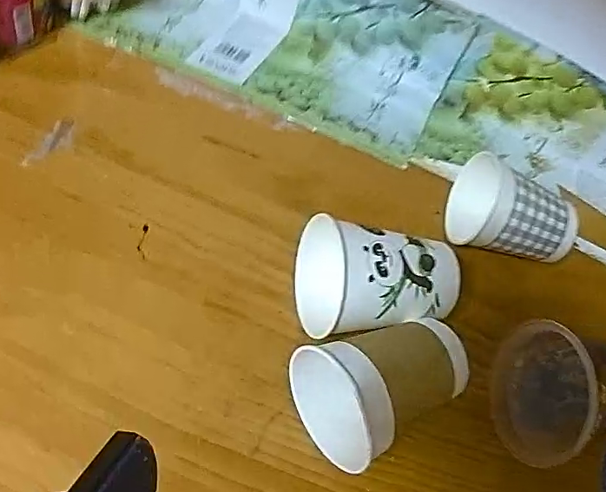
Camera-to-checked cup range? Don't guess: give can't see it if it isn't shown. 35.0 centimetres
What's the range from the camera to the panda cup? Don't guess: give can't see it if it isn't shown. 29.1 centimetres
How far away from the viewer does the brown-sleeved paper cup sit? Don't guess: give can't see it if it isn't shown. 25.3 centimetres
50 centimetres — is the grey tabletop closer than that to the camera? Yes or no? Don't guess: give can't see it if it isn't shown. can't see it
